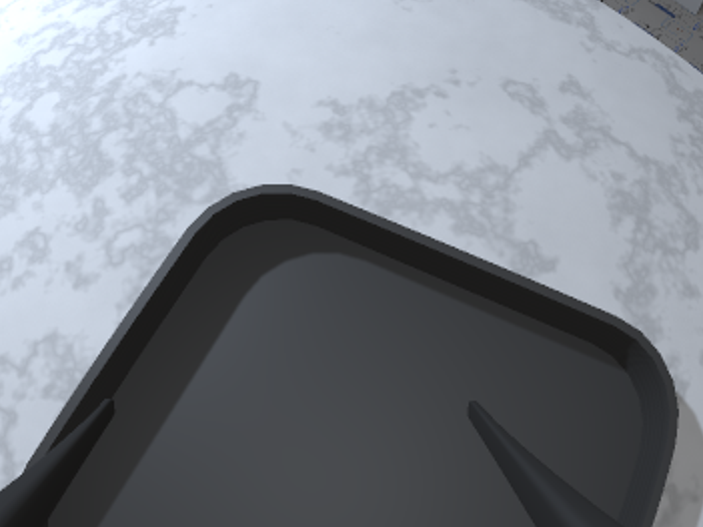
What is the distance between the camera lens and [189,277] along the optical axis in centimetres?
25.0

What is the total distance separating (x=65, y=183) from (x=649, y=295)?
1.141 feet

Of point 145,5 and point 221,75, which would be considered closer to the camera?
point 221,75

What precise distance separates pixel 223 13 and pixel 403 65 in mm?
148

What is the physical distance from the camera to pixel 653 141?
1.011ft

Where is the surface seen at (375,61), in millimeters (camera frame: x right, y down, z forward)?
(18, -135, 332)

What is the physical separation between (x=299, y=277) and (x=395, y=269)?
0.157ft

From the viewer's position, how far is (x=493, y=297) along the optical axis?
24.8 centimetres

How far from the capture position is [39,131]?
301 millimetres

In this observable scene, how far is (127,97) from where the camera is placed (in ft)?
1.032

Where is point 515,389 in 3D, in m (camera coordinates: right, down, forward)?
(0.077, 0.059, 0.232)

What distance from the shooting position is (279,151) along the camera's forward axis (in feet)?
0.966

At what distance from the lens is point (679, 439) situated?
0.221 meters

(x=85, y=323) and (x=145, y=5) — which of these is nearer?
(x=85, y=323)

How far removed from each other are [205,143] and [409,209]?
0.127 m

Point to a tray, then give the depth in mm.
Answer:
[345,479], 212 mm

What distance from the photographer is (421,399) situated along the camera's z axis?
229 millimetres
